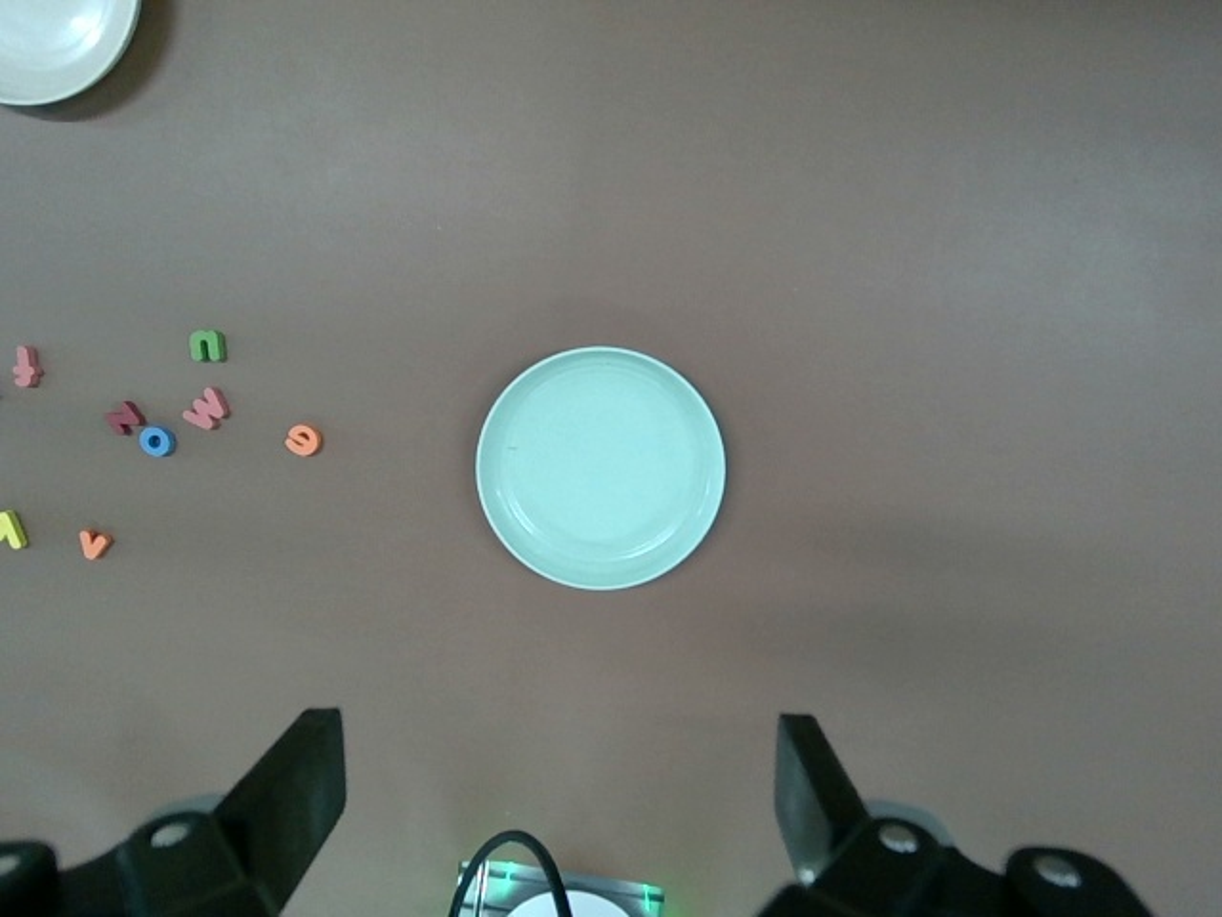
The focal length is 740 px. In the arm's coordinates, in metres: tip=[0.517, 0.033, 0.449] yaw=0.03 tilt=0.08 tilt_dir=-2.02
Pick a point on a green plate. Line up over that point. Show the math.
Green plate: at (600, 459)
Going straight down, the gripper lands at: (616, 433)
Gap right in the picture ~ -0.014 m
Gap up in the picture ~ -0.022 m
Picture right, in the arm's axes = (cos(yaw), sin(yaw)) = (cos(0.03), sin(0.03)) = (1.000, 0.030)
Picture up, in the arm's axes = (-sin(yaw), cos(yaw)) = (-0.030, 1.000)
Move = gap right * picture right + gap up * picture up = -0.014 * (1.000, 0.030) + (-0.022) * (-0.030, 1.000) = (-0.013, -0.022) m
New position = tip + move = (0.517, 0.033) + (-0.013, -0.022) = (0.504, 0.011) m
Length of the move = sqrt((-0.013)**2 + (-0.022)**2) = 0.026 m
Lined up to begin with (within 0.02 m)? 0.026 >= 0.02, so no
